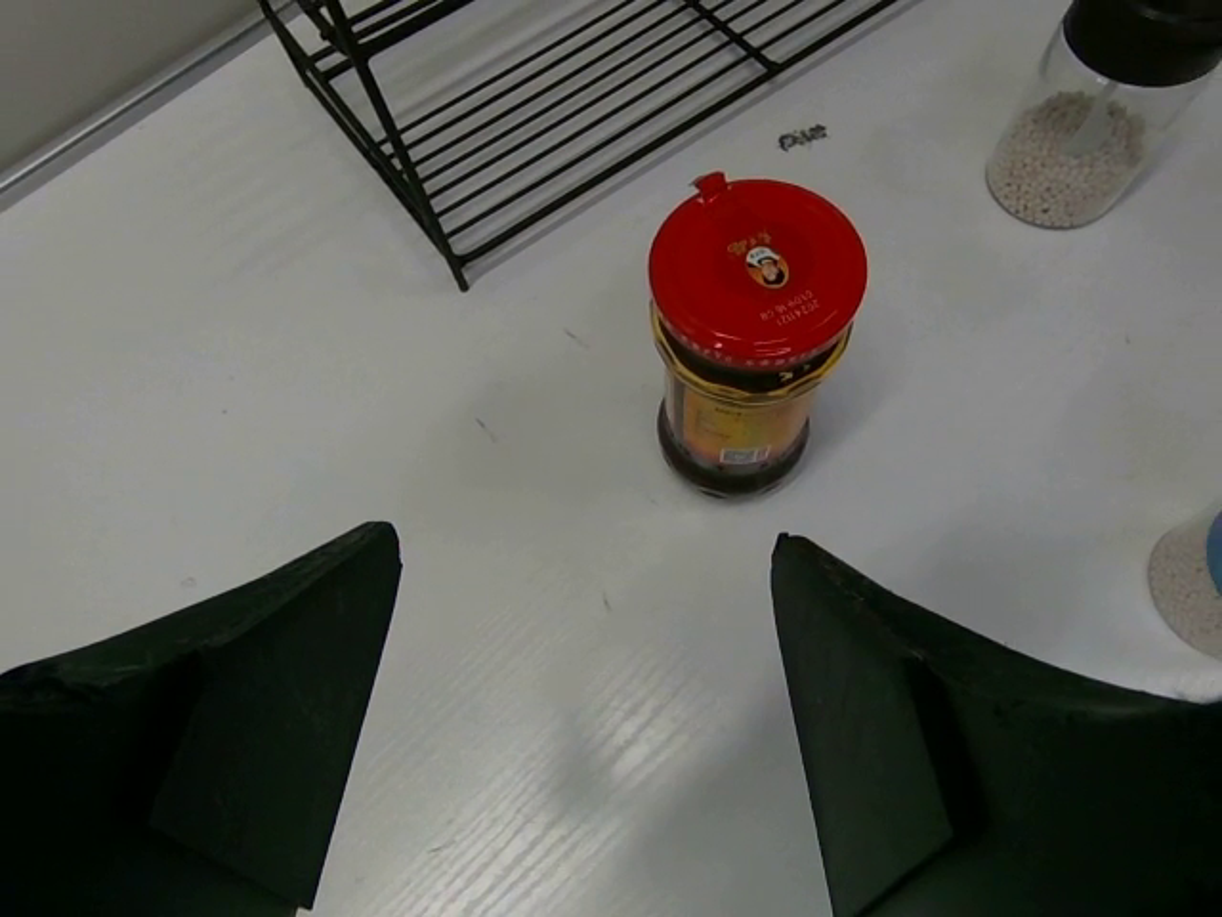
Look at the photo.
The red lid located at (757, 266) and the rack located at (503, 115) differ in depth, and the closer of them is the red lid.
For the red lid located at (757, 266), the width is 6 cm.
